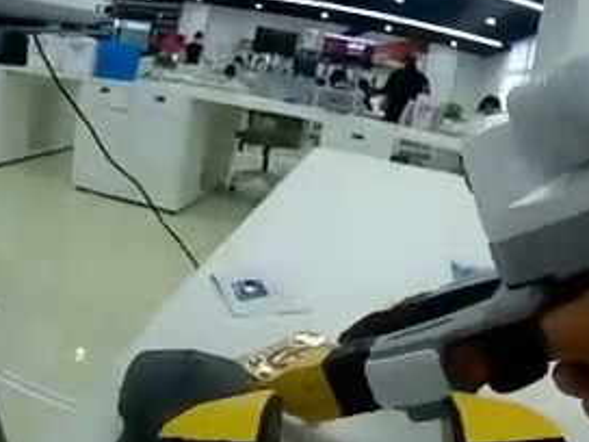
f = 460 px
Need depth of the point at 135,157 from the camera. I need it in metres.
The camera is 2.578 m from the point at 135,157.
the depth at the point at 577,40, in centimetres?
Maybe 225.9 cm.
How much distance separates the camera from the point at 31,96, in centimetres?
Roughly 289.3 cm from the viewpoint.
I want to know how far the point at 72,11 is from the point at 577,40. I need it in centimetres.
Just about 290.8 cm.
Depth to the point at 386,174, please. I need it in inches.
It's 36.4 in away.
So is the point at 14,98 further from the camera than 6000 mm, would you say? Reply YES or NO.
NO
